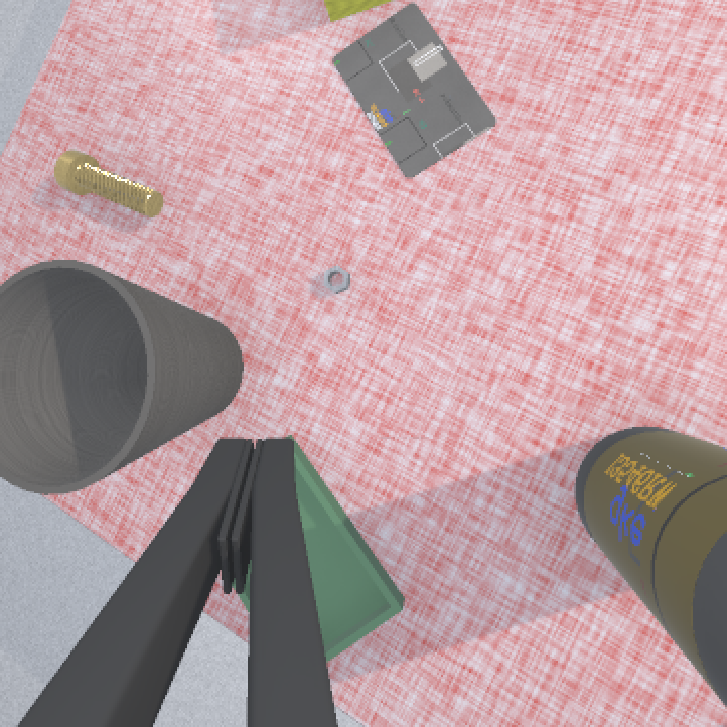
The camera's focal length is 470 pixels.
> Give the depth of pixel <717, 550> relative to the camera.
Roughly 4.9 inches
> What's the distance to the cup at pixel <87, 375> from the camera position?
Roughly 8.9 inches
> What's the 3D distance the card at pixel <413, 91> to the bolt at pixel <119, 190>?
Roughly 6.9 inches
